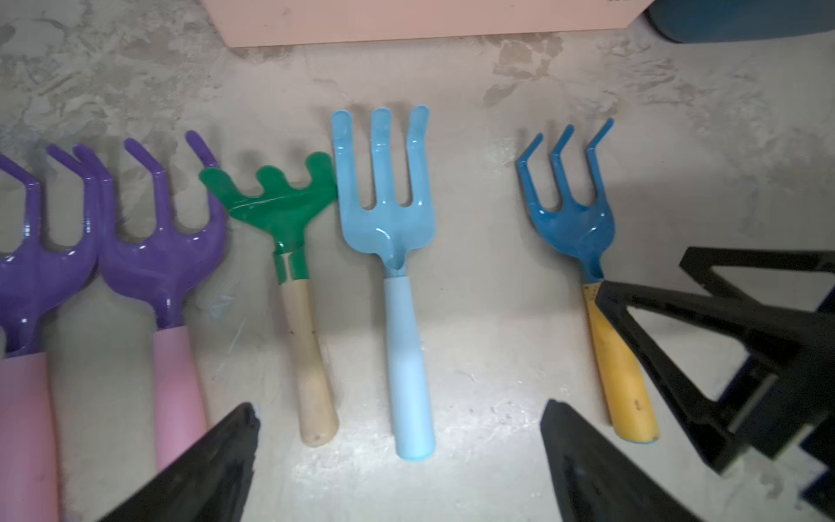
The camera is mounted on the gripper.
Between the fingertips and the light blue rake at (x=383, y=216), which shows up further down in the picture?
The fingertips.

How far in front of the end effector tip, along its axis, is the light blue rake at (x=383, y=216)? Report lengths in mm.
128 millimeters.

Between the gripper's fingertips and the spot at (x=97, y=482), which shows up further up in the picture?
The gripper's fingertips.

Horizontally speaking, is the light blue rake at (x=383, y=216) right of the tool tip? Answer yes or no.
No.

